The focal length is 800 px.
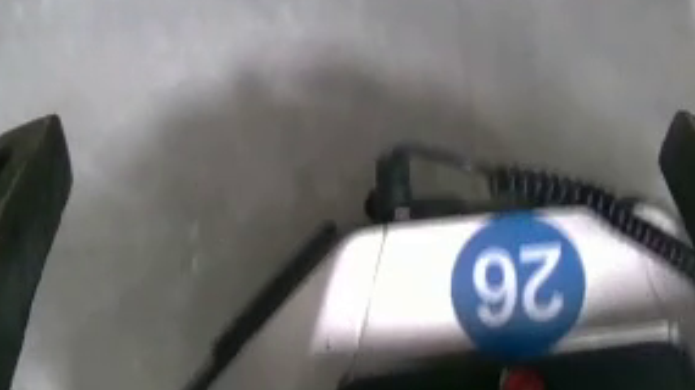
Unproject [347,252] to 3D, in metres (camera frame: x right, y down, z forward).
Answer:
(-0.001, 0.037, 0.518)

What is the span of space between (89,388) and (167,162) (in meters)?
0.22

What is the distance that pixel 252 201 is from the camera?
74.9 centimetres

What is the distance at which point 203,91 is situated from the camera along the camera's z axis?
73.4 cm

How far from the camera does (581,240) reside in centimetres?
55.3

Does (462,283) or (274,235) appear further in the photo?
(274,235)

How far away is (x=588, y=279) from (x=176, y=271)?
0.37 meters

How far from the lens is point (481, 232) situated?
536mm

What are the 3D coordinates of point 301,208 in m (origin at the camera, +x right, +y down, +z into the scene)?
(-0.046, 0.013, 0.760)

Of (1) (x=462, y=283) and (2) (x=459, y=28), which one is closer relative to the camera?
(1) (x=462, y=283)

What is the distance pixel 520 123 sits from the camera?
2.655ft

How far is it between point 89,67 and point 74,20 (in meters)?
0.04

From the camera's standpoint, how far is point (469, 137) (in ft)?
2.62

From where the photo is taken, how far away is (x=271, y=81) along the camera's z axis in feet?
2.46

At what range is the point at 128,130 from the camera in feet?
2.36

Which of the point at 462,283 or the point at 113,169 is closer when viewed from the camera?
the point at 462,283

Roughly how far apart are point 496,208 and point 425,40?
288 mm

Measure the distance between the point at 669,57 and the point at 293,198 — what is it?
0.42 metres

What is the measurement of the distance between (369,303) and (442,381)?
0.245 feet

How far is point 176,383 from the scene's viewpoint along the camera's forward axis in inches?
29.04

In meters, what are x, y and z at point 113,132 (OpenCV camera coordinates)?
(-0.216, -0.057, 0.717)
